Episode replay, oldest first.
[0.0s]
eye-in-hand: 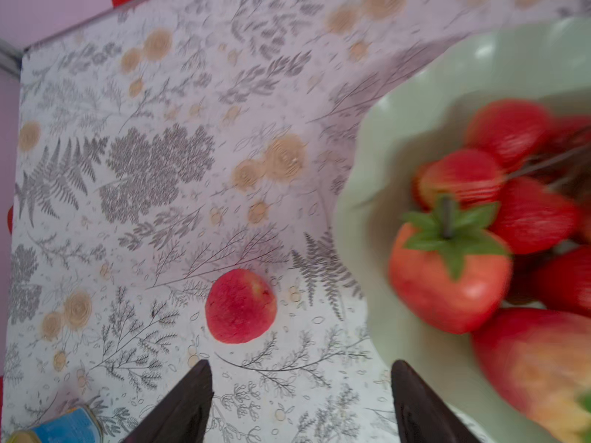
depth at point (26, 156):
34.7 centimetres
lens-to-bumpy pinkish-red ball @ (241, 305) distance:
18.2 centimetres
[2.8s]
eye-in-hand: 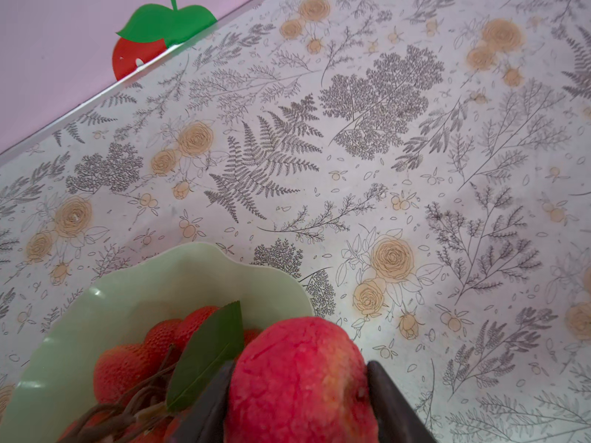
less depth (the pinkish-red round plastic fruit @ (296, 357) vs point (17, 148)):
the pinkish-red round plastic fruit @ (296, 357)
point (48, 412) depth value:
17.2 centimetres
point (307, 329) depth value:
7.7 centimetres
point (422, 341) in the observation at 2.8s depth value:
20.2 centimetres
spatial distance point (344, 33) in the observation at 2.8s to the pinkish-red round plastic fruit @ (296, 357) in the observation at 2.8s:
34.4 centimetres
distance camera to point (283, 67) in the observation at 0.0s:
26.2 centimetres
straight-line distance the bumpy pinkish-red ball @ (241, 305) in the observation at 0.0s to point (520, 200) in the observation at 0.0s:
18.0 centimetres
